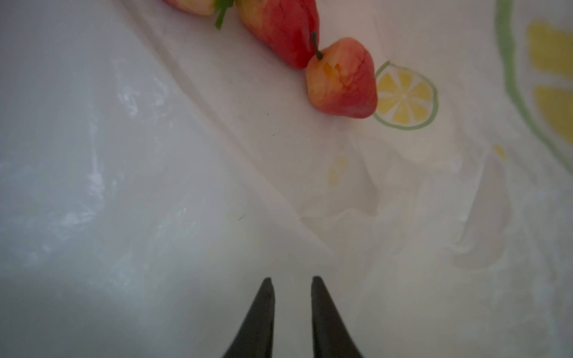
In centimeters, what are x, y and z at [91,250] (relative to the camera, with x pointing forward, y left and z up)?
(9.1, 9.1, -3.2)

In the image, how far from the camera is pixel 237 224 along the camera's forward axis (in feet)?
0.446

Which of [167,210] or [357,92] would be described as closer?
[167,210]

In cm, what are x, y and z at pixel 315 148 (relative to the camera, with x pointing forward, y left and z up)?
(18.8, -2.3, 2.3)

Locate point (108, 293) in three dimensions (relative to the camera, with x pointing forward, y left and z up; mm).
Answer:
(93, 86, -52)

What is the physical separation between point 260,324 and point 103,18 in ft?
0.483

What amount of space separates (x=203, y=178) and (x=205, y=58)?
73 millimetres

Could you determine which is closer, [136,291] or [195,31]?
[136,291]

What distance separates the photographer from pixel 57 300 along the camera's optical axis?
8.4 centimetres

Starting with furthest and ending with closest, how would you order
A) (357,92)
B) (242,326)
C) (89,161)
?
(357,92), (89,161), (242,326)

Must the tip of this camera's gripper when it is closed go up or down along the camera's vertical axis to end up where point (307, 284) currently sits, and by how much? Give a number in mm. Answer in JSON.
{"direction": "down", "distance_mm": 35}

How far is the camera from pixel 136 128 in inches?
4.11

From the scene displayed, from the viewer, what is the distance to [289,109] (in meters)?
0.174

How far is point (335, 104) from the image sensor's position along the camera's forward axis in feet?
0.544

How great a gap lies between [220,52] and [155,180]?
0.090m

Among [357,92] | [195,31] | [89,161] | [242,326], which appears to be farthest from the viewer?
[357,92]

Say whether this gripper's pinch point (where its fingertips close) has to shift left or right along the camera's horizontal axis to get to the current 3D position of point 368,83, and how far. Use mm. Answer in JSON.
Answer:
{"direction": "right", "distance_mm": 62}

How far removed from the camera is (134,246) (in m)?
0.101

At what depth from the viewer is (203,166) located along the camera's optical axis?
0.124 m

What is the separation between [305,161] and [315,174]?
0.015 m

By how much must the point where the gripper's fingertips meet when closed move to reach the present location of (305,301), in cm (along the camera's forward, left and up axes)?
(6.9, -1.3, -4.6)

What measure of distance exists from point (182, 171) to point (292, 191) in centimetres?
8.4

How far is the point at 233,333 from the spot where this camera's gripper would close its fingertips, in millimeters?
66

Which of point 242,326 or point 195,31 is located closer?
point 242,326

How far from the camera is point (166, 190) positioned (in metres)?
0.112

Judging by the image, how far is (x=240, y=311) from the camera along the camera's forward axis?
0.131 metres
